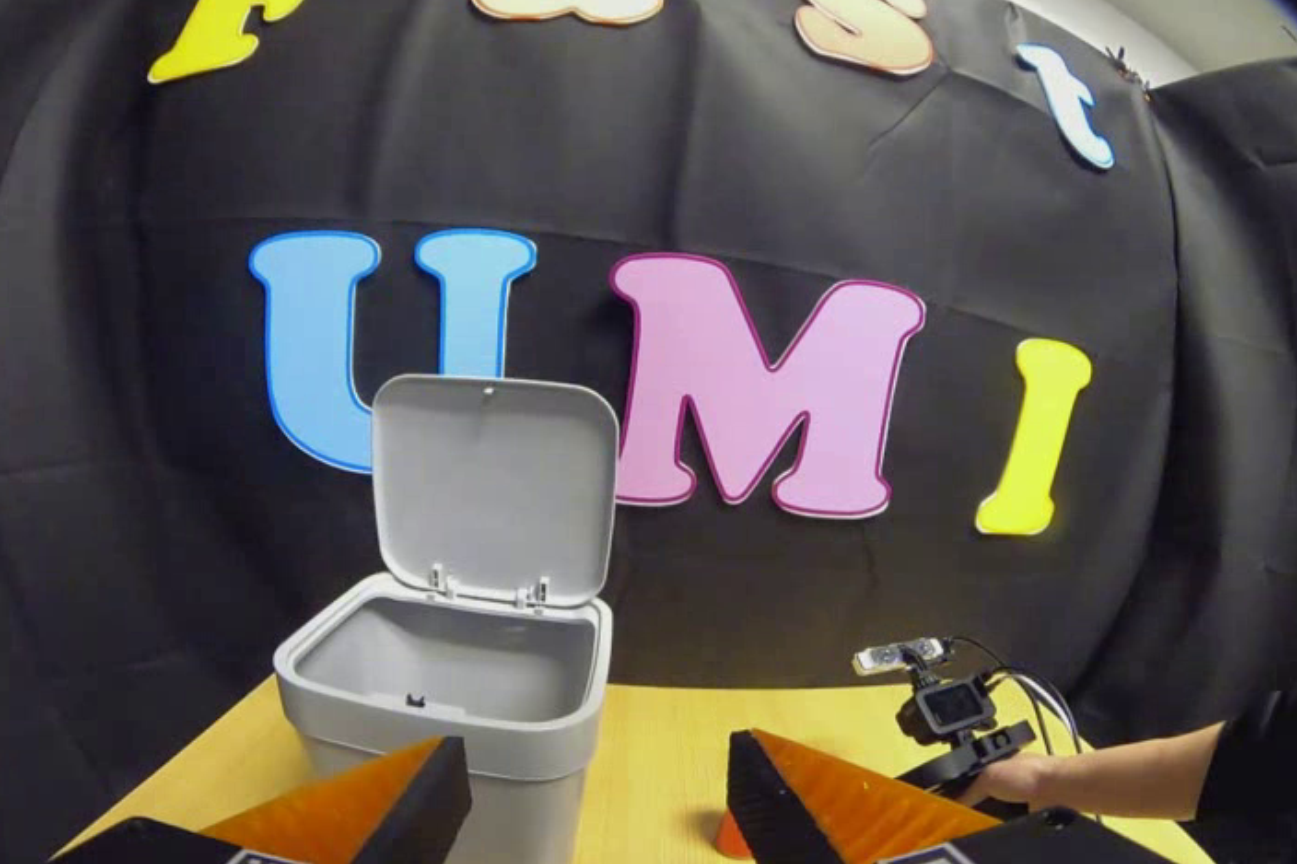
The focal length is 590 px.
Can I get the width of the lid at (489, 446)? About 19.0 centimeters
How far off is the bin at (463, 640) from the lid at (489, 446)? About 20.4 centimeters
